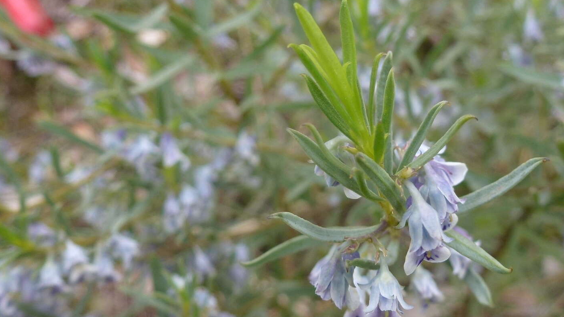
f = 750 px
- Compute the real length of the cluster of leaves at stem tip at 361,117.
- 4 cm
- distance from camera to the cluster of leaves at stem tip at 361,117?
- 12 cm
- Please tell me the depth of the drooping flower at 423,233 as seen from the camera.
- 12 cm
